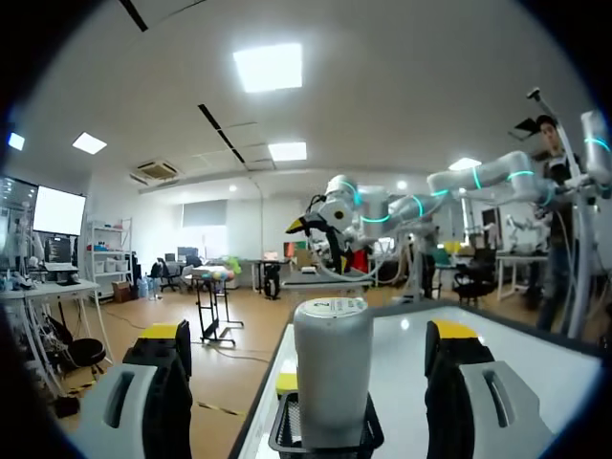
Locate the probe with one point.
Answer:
[331, 368]

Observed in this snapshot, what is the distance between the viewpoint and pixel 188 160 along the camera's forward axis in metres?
2.941

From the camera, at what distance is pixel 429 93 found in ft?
5.137

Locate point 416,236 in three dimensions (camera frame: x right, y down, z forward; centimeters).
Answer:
(115.5, 0.1, 201.0)

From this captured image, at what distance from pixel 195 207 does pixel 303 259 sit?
3.789m

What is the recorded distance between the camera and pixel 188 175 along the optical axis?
3.622 m

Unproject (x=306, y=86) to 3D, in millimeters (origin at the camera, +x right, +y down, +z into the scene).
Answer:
(-47, -1565, 1688)

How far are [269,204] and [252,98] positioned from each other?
124.01 inches

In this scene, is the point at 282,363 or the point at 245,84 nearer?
the point at 282,363

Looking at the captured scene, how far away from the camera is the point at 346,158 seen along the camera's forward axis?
11.604ft

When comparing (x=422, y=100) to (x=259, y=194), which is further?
(x=259, y=194)

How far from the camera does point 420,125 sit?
2261 millimetres

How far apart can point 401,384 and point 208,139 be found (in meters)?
3.208

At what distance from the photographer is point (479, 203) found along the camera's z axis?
409.6cm

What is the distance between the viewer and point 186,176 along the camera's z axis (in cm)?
365.1

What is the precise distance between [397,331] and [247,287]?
192.97 inches

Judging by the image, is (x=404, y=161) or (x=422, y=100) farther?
(x=404, y=161)

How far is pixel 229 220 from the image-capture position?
4.672 m
